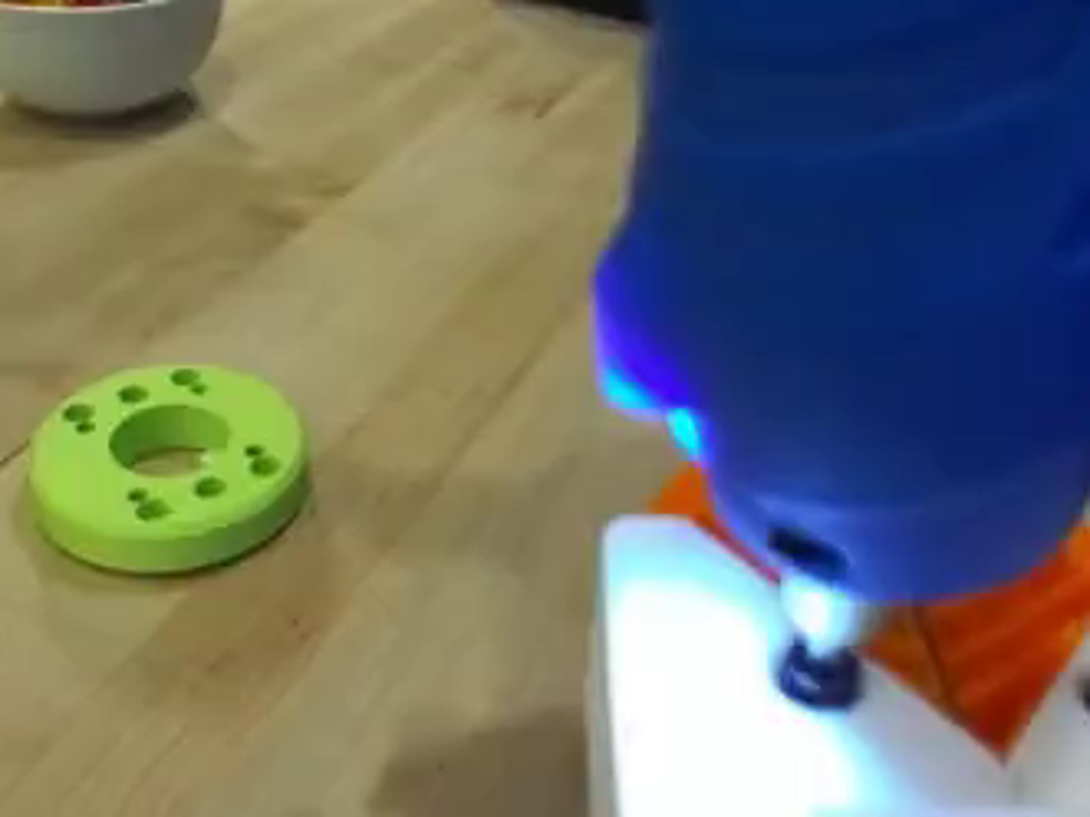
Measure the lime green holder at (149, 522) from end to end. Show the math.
True size ≈ 8.5 cm
Edge pixels: (31, 471), (304, 471)
Size in the image = 304 - 31 = 273 px
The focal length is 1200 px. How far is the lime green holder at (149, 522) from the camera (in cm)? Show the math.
Depth = focal length × true size / size in the image = 1200 × 8.5 / 273 = 37.4 cm
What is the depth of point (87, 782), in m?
0.315
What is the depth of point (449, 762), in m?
0.330
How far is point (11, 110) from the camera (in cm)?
62.6
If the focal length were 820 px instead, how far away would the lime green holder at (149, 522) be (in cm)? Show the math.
Depth = focal length × true size / size in the image = 820 × 8.5 / 273 = 25.5 cm
